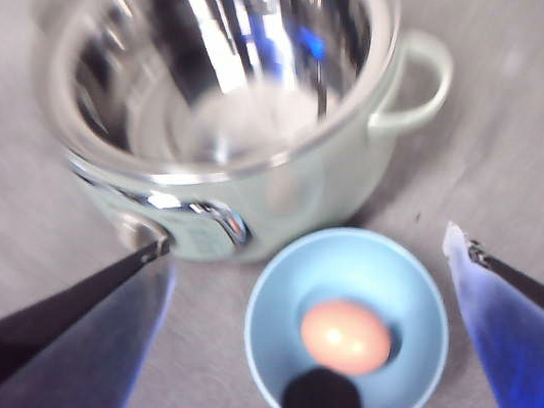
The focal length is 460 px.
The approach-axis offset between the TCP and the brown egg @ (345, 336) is 4.6 in.
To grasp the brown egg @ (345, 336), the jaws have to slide right.
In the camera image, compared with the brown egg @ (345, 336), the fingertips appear higher.
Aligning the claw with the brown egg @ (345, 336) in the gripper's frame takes 0.8 in right and 5.4 in down.
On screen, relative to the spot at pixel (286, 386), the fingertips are higher.
